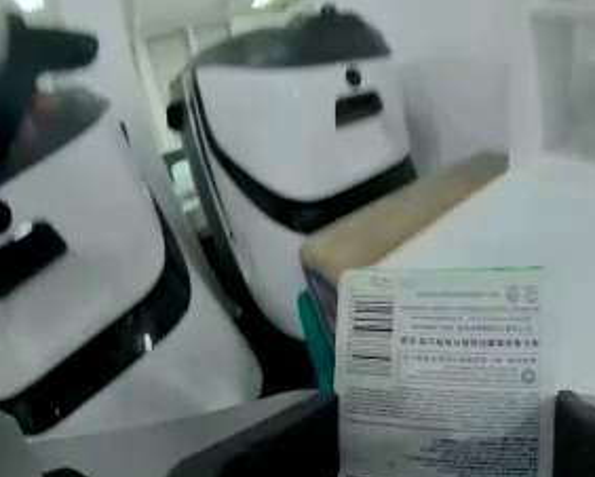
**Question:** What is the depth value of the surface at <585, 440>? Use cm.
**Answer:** 5.3

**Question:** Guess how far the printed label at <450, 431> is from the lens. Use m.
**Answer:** 0.085

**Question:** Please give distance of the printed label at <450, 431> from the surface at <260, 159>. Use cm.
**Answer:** 82.0

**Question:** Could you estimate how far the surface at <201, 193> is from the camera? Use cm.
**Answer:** 112.7

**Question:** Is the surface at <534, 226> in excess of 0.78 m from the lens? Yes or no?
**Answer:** No

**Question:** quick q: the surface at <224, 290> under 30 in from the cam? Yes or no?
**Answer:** No

